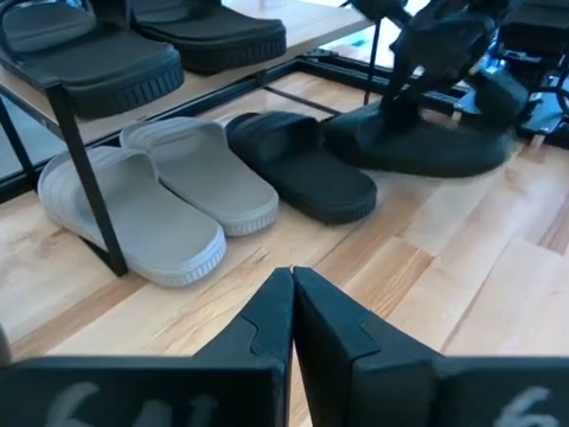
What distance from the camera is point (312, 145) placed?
0.483 meters

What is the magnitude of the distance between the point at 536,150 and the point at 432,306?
336mm

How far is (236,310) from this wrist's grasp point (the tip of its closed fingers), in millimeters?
223

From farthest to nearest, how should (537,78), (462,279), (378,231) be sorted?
(537,78) → (378,231) → (462,279)

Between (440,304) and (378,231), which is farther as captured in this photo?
(378,231)

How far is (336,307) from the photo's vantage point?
7.7cm

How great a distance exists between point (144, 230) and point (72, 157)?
10.9cm

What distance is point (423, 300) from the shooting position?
0.333m

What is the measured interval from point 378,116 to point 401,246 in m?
0.154

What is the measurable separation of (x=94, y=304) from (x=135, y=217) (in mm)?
90

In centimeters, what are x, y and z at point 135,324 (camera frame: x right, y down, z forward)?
(-12.2, 9.1, 30.6)

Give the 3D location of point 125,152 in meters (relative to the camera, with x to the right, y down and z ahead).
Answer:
(-0.173, -0.066, 0.405)

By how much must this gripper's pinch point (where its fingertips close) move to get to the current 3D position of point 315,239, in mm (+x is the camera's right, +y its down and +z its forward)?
(28, 6, 280)

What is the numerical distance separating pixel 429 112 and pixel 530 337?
40.1 centimetres

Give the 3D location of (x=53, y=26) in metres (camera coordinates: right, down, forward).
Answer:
(-0.210, -0.170, 0.334)

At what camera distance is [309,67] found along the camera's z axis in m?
0.737

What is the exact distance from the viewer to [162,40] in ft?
1.060

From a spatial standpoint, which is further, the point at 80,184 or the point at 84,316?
the point at 80,184

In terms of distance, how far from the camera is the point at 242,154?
457 mm

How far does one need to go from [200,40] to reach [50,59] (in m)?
0.113

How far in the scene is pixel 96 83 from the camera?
0.770 ft

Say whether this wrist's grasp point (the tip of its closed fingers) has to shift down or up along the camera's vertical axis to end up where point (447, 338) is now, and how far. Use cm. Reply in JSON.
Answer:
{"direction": "down", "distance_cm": 7.7}

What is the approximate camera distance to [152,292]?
33.1 centimetres

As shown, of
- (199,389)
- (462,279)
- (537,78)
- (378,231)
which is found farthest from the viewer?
(537,78)

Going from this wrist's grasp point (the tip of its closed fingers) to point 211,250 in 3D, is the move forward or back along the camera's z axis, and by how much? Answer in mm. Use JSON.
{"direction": "forward", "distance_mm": 225}

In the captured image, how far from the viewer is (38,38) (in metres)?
0.317
